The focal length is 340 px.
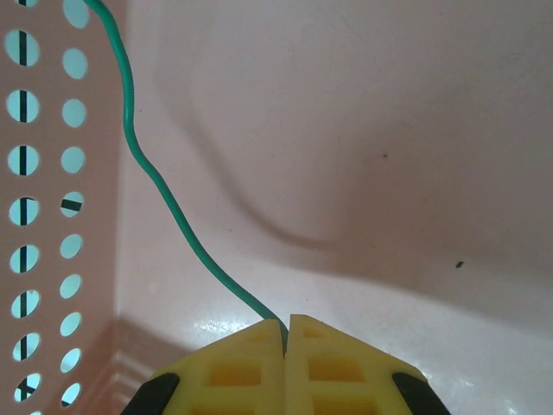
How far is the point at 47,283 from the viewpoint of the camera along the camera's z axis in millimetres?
117

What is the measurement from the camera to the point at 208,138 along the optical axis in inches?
4.63

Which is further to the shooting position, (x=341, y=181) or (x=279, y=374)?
(x=341, y=181)

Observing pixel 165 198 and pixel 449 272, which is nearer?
pixel 449 272

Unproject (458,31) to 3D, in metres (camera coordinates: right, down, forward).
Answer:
(0.050, -0.049, 0.092)

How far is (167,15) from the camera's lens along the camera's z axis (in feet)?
0.376

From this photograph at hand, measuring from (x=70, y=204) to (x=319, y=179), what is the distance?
0.087 metres

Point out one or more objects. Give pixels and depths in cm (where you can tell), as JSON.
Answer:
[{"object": "pink basket", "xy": [389, 130], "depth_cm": 10.1}, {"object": "green cable", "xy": [173, 207]}]

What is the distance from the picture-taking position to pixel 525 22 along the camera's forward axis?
87 millimetres

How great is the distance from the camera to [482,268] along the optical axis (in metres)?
0.100

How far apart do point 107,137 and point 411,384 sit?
4.86 inches

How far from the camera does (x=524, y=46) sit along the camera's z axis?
0.088 metres

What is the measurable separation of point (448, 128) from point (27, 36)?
0.125 m

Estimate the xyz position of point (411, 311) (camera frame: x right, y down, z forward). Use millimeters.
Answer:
(43, 32, 108)

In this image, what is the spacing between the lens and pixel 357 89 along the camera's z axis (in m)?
0.102

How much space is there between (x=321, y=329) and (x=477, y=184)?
2.40 inches

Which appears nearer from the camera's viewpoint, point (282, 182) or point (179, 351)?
point (282, 182)

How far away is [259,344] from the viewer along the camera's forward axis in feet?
0.247
